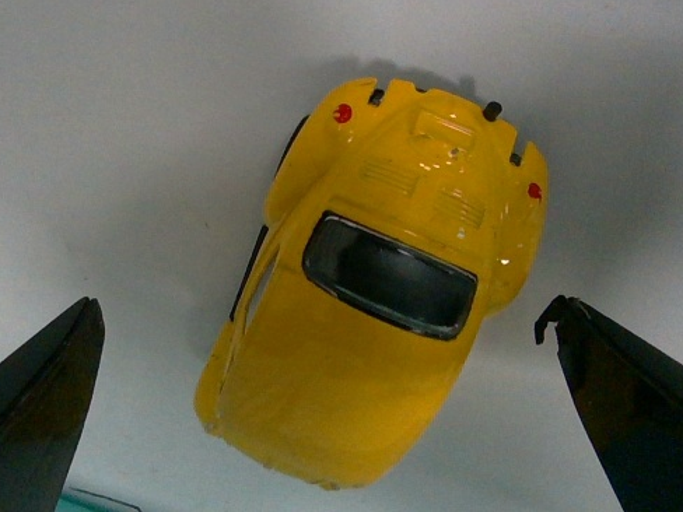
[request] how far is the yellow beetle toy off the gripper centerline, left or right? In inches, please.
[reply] Right by 0.3 inches
